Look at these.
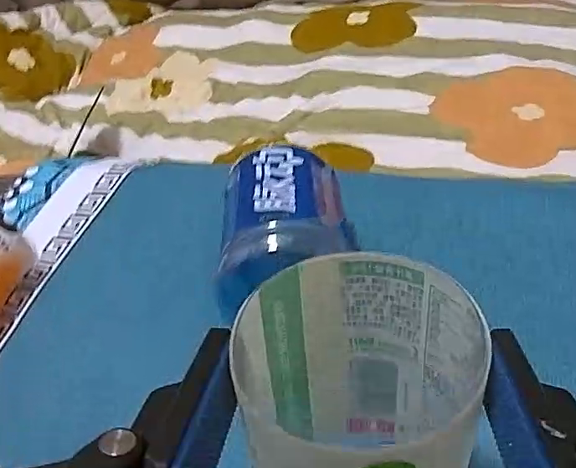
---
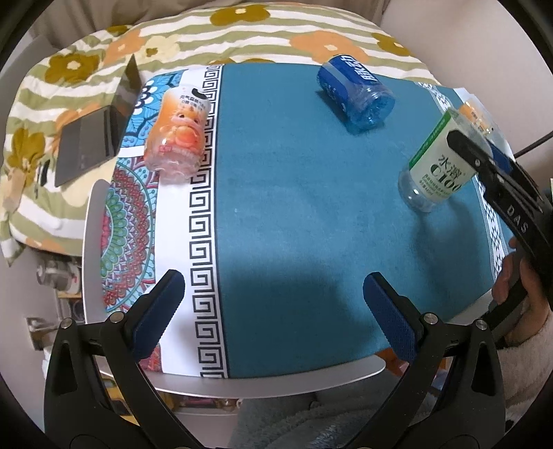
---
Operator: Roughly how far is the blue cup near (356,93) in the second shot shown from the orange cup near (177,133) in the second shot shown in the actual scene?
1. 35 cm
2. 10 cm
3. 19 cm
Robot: 3
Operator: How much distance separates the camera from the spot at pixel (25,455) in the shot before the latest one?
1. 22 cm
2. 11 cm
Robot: 1
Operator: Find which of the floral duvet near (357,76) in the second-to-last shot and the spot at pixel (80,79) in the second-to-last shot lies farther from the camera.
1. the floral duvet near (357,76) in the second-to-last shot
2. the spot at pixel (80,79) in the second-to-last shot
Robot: 2
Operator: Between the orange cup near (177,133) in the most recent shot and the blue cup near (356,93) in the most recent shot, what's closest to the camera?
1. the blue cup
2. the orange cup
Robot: 2
